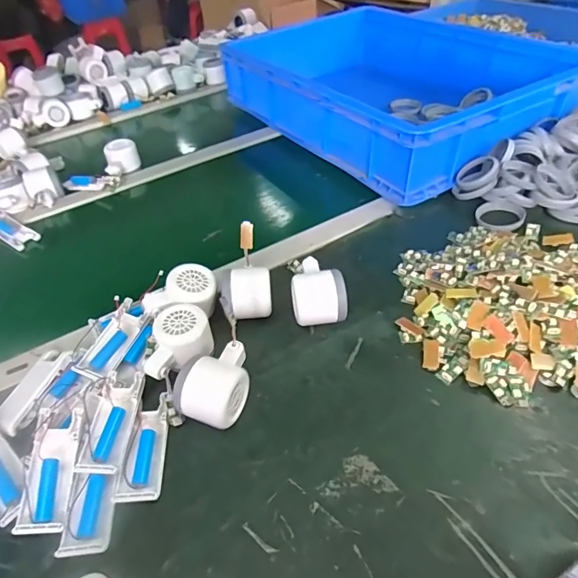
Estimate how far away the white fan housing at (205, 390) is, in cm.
41.6
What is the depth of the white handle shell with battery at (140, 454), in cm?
40.2
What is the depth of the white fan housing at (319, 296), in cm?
49.5
